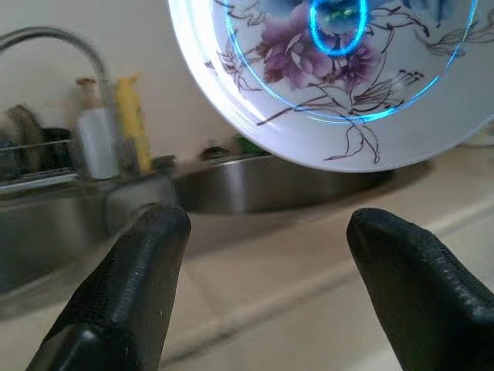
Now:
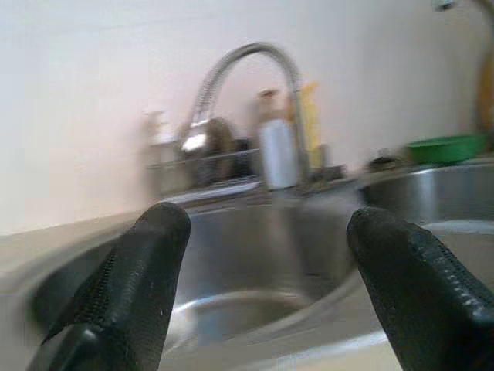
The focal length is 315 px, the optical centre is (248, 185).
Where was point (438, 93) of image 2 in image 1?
hidden
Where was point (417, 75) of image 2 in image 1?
hidden
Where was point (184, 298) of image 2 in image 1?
out of view
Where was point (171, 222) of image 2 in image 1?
on the gripper
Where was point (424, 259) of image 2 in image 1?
on the gripper
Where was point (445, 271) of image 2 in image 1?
on the gripper
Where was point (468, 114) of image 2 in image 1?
hidden
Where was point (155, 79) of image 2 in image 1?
out of view
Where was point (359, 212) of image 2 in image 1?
on the gripper
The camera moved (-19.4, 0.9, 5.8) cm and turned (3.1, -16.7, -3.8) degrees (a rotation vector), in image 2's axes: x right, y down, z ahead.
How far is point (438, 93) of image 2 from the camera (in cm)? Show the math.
Same point in image 1: hidden, so can't triangulate
Depth by eye ≈ 80.5 cm
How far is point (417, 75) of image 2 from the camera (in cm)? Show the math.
Same point in image 1: hidden, so can't triangulate
Depth by eye ≈ 79.2 cm
